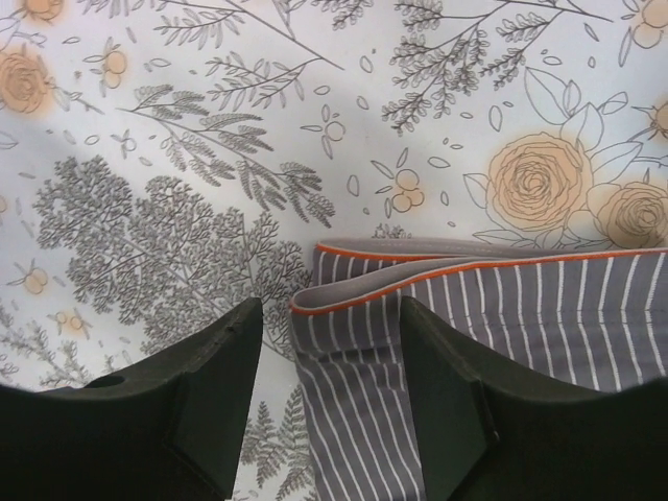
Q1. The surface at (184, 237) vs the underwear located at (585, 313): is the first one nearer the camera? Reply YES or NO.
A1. NO

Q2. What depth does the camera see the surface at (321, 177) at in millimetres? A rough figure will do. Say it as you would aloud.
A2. one hundred seventy-eight millimetres

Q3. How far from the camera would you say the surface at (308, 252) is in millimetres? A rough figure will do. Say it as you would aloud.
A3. one hundred eighty-four millimetres

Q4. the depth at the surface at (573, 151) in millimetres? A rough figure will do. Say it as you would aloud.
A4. one hundred sixty millimetres

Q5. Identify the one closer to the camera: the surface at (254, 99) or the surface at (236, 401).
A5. the surface at (236, 401)

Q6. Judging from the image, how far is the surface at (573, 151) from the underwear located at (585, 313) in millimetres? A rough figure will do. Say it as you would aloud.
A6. sixty-three millimetres

